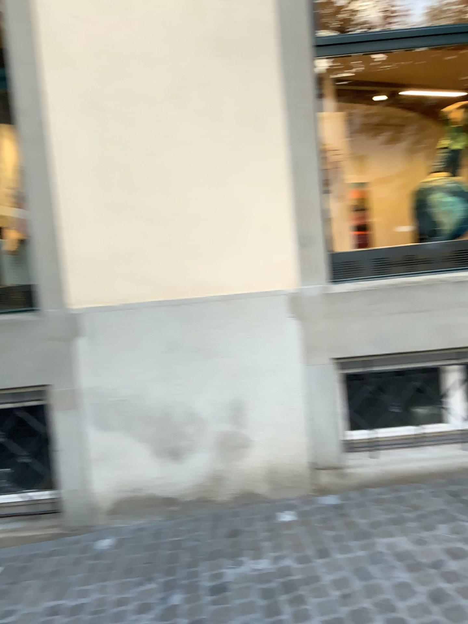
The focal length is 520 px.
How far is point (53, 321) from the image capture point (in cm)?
294

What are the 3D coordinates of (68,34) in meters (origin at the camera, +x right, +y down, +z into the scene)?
(-0.90, -1.48, 2.83)

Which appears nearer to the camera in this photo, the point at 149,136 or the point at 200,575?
the point at 200,575

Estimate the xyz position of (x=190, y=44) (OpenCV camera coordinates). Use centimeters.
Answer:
(-23, -141, 280)

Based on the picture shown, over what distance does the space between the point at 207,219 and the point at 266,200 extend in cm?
34

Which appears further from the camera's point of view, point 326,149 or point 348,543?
point 326,149

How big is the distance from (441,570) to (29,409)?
242 centimetres

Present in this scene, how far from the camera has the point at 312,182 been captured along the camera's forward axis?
2814mm

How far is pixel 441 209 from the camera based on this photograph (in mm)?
3275

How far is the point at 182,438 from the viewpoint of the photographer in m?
2.96

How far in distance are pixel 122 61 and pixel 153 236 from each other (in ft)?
3.15

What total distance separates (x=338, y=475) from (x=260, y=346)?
33.5 inches

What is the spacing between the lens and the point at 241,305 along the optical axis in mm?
2891

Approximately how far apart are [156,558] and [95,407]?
34.5 inches

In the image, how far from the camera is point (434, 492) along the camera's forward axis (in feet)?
9.14

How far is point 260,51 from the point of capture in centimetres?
278

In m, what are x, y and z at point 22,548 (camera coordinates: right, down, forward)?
(-1.19, 1.37, 2.93)

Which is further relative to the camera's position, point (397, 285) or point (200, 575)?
point (397, 285)

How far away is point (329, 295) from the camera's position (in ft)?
9.37

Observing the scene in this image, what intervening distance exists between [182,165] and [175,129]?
20 centimetres

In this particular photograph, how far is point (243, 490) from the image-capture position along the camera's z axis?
2.96 metres
